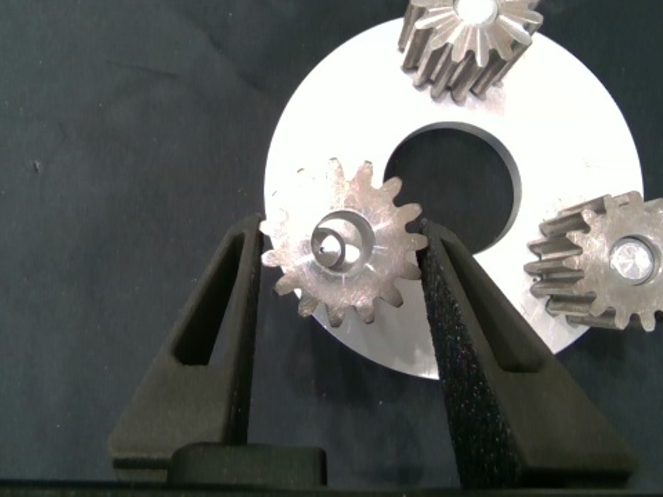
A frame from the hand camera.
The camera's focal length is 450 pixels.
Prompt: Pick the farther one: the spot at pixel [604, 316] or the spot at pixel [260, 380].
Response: the spot at pixel [260, 380]

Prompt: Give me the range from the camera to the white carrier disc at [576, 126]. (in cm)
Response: 17.2 cm

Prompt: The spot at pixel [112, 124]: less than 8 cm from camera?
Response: no

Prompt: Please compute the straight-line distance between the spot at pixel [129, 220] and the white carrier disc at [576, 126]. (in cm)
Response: 17.3 cm

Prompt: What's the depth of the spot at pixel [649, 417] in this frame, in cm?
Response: 17.4 cm

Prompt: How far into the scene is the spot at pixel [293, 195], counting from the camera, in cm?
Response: 10.6 cm

